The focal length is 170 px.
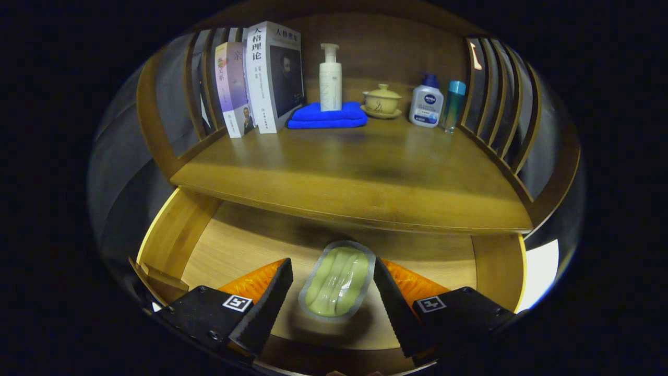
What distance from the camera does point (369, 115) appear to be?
32.1 cm

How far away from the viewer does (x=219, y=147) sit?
0.237 m

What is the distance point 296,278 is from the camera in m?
0.192

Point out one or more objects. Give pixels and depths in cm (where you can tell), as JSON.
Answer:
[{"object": "saucer", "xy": [382, 115], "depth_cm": 29.1}, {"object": "white pump bottle", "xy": [330, 78], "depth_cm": 24.0}, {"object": "folded blue towel", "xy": [327, 117], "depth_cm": 25.4}, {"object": "white lotion bottle", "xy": [426, 103], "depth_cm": 24.8}, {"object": "sealed oval pack", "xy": [336, 282]}, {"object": "wooden drawer", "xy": [177, 235]}]

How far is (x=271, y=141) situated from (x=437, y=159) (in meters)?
0.239

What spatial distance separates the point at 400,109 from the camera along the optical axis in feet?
1.118

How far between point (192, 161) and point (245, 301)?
0.917 ft

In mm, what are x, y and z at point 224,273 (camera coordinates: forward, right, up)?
(190, -171, -137)

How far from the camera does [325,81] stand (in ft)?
0.808

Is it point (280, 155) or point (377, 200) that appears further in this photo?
point (280, 155)

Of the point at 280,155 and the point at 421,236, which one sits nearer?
the point at 280,155

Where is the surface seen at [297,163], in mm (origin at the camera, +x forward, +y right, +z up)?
(186, -45, 41)

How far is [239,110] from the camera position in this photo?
0.225m

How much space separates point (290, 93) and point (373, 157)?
23.0 cm

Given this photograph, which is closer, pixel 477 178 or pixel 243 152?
pixel 477 178

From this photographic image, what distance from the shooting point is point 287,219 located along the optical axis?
0.878ft

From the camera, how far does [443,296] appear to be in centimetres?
6.3

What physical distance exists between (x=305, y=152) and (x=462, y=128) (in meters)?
0.374
